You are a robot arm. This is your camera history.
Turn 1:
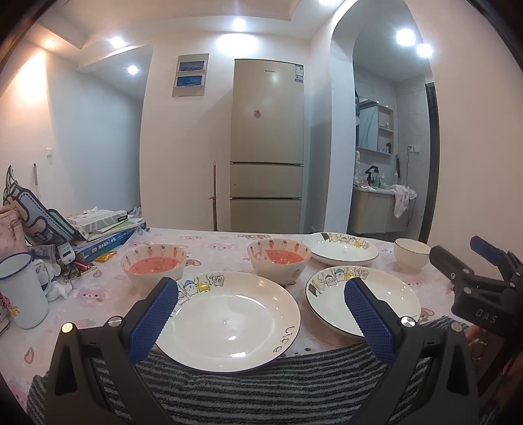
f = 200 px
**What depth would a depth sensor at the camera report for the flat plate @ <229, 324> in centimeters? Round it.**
25

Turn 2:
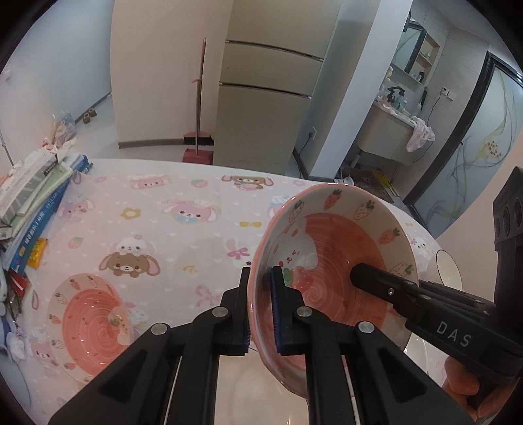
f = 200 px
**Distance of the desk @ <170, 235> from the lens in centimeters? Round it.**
27

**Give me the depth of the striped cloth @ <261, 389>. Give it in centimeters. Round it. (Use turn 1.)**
13

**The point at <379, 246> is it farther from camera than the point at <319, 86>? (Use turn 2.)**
no

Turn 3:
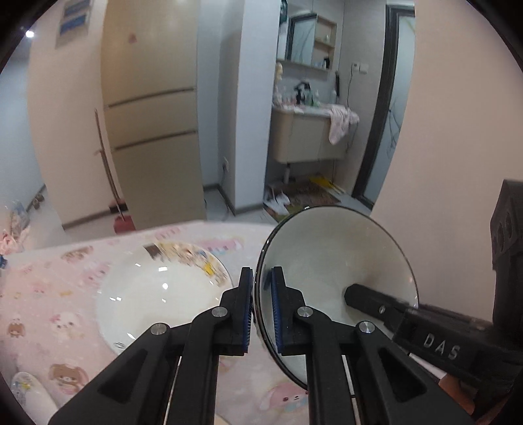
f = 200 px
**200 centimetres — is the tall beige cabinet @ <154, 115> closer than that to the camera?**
yes

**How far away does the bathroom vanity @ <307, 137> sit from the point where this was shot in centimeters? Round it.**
140

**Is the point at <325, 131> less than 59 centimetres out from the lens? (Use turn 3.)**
no

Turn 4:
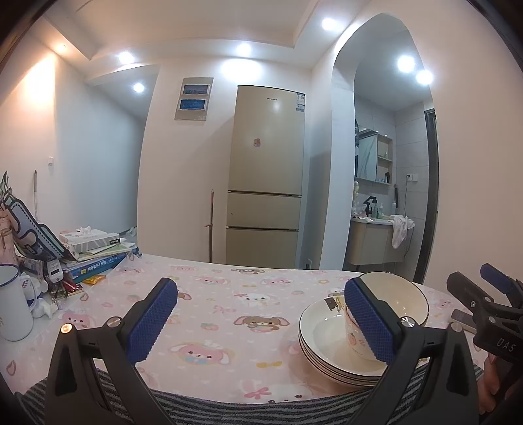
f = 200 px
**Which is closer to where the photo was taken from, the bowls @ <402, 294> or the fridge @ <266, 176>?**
bowls

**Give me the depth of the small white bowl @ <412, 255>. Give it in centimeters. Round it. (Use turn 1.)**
36

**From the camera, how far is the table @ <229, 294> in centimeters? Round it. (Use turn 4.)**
43

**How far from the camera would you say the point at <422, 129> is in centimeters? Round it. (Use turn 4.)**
156

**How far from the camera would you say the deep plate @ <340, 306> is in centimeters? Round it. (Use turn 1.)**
28

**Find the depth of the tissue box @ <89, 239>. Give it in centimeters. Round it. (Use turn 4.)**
42

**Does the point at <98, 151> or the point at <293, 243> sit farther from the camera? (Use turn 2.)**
point at <98, 151>

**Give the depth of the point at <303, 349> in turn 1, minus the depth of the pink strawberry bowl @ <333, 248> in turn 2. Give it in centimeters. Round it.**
7

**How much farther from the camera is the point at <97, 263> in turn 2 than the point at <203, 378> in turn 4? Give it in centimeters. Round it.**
3

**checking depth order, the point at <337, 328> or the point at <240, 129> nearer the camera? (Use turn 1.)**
point at <337, 328>

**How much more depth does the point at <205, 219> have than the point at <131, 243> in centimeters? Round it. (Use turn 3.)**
106

